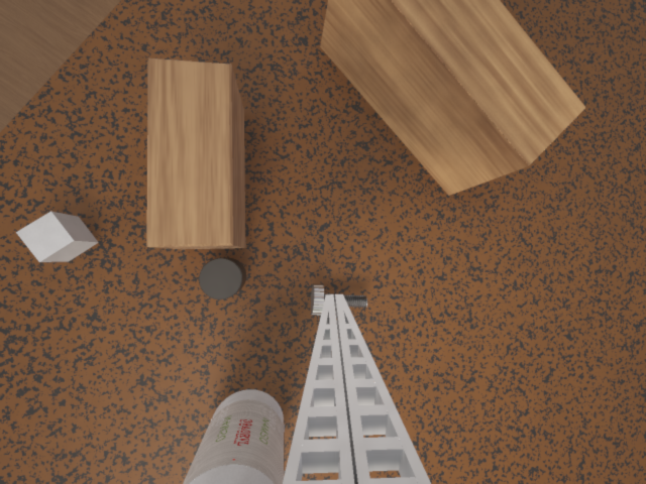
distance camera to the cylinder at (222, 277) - 0.19m
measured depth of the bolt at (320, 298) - 0.20m
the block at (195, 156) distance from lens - 0.16m
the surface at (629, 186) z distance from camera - 0.27m
